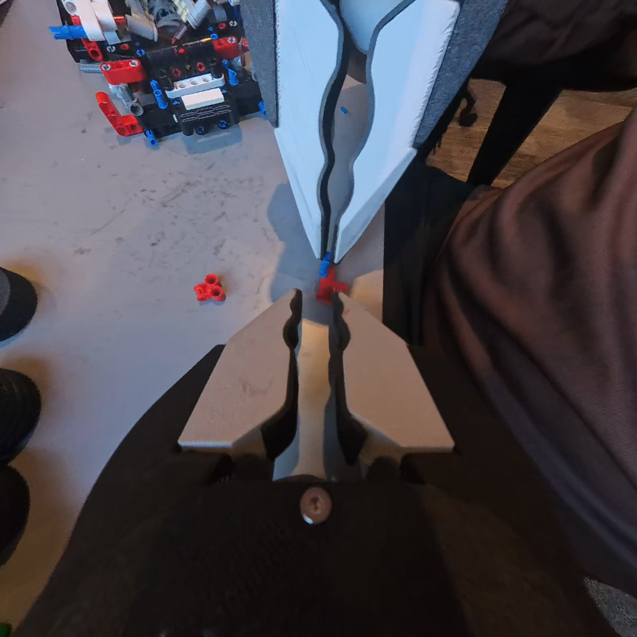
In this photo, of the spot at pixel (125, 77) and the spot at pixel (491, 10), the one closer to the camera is the spot at pixel (491, 10).
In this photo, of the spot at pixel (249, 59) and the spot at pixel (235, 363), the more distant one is the spot at pixel (249, 59).
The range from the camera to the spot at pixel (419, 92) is 100 millimeters.
